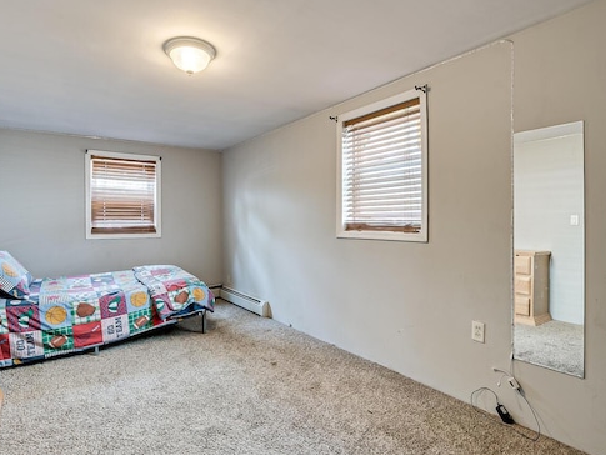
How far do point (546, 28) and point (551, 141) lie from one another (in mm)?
601

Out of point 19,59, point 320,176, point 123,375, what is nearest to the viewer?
point 19,59

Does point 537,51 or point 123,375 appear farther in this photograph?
point 123,375

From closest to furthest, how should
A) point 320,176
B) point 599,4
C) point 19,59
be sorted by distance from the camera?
point 599,4, point 19,59, point 320,176

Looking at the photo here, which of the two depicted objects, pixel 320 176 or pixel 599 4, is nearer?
pixel 599 4

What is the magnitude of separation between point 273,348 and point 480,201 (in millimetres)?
2107

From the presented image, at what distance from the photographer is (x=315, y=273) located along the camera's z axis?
3.54m

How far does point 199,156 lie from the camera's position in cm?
508

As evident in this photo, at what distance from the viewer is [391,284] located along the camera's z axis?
2.80 meters

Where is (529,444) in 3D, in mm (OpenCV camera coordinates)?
(1159, 1115, 1945)

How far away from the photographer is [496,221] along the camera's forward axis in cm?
217

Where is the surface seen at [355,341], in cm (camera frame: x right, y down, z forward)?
(44, 98, 312)

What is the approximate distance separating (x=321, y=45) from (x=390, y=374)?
234cm

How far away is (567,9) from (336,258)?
2.26 meters

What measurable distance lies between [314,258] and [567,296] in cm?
205

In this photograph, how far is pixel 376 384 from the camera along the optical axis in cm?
258

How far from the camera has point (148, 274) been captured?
12.5 ft

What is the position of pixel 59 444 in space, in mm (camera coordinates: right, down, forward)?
(-1281, 1134, 1833)

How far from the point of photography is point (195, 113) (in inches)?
134

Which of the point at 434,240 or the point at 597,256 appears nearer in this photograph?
the point at 597,256

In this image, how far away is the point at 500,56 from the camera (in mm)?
2112

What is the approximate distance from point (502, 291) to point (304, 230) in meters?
1.94

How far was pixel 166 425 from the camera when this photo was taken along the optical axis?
203cm
